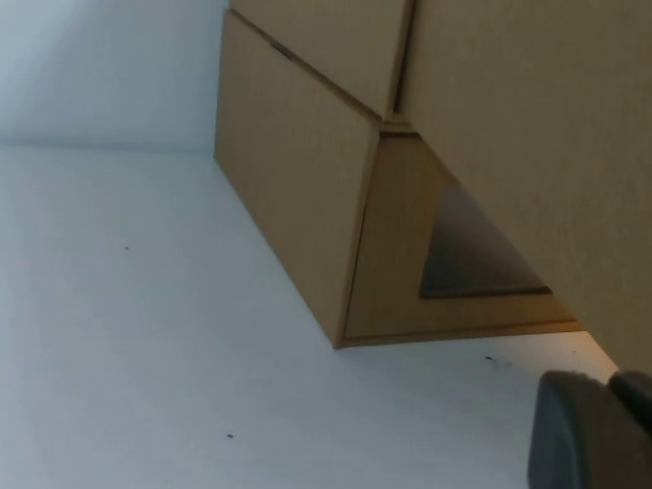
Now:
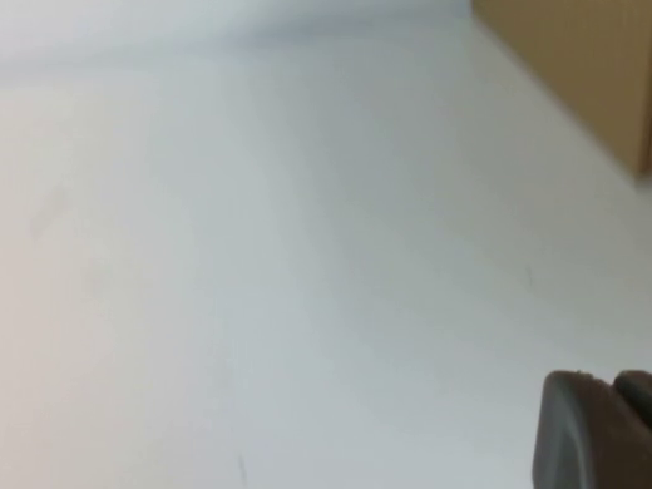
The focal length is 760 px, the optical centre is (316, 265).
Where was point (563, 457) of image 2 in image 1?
on the gripper
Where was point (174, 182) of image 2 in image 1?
out of view
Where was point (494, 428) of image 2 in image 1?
out of view
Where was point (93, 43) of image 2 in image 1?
out of view
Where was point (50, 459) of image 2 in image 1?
out of view
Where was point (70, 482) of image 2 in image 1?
out of view
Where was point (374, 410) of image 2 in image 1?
out of view
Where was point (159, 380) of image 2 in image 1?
out of view
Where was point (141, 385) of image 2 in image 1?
out of view
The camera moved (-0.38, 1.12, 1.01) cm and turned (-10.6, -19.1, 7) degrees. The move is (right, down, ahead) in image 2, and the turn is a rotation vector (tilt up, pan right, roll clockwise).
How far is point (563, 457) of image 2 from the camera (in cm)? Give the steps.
Same point in image 1: it moves with the camera, so can't triangulate
Depth by eye ~ 10.2 cm
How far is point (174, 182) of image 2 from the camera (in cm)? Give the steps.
Same point in image 1: out of view, so can't triangulate
Depth by eye ~ 41.3 cm
